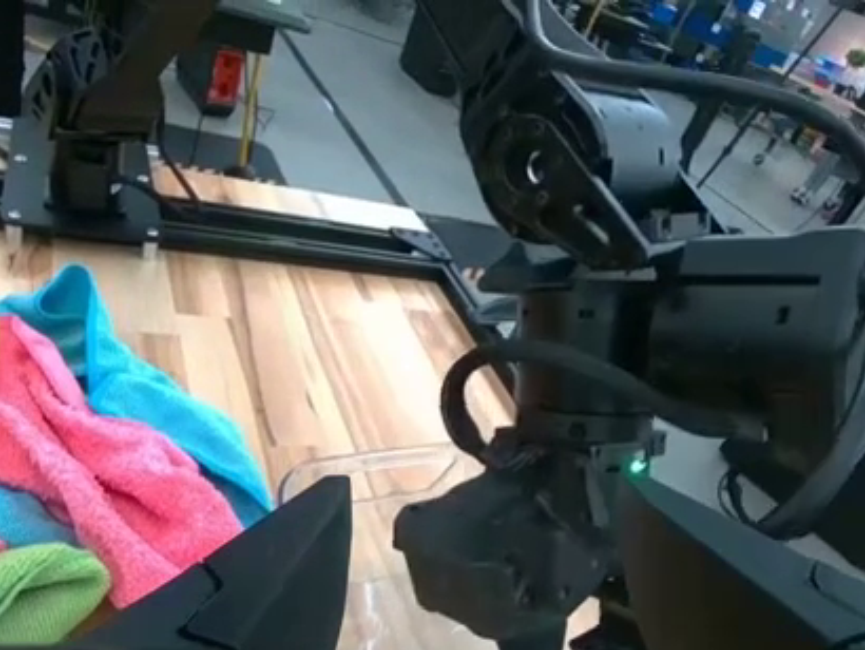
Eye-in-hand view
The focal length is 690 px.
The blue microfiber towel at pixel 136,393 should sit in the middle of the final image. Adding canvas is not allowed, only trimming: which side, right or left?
Right
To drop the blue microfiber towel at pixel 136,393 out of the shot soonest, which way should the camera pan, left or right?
Right
